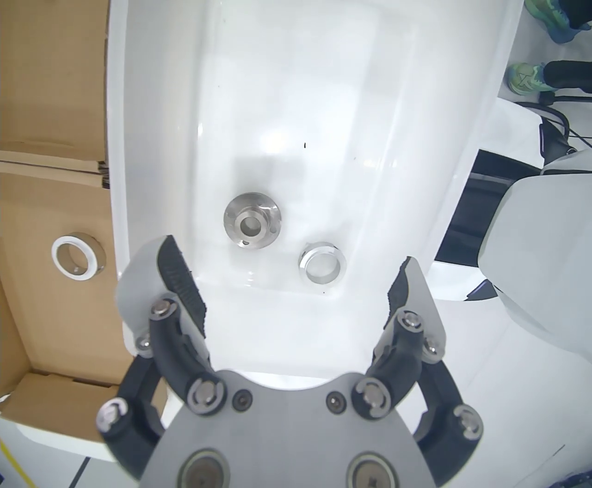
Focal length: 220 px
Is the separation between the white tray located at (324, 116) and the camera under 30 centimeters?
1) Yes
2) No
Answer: 1)
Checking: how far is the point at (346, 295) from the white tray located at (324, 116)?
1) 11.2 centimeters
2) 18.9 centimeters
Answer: 2)
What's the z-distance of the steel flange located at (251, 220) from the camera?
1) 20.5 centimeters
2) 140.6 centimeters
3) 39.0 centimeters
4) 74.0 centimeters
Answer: 1)
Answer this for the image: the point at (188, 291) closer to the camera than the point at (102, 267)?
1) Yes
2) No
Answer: 1)
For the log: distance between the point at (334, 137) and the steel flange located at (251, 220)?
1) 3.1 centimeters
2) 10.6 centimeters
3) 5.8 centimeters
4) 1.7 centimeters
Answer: 2)
